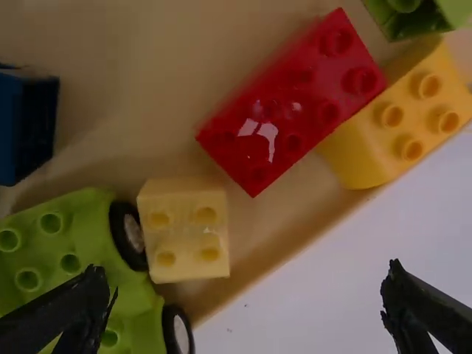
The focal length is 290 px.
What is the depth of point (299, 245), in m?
0.132
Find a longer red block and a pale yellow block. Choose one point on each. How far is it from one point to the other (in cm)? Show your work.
Longer red block: at (291, 103), depth ≈ 9.9 cm
Pale yellow block: at (184, 230), depth ≈ 11.0 cm
Gap in the image plane ≈ 6.0 cm
Depth gap = 11.0 − 9.9 = 1.1 cm
Distance = √(gap in the image plane² + depth gap²) = √(6.0² + 1.1²) = 6.1 cm
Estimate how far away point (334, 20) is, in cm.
9.2
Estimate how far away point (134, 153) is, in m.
0.119
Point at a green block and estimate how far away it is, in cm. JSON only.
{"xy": [412, 15], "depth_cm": 10.3}
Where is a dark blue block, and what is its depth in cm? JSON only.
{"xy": [29, 122], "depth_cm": 9.0}
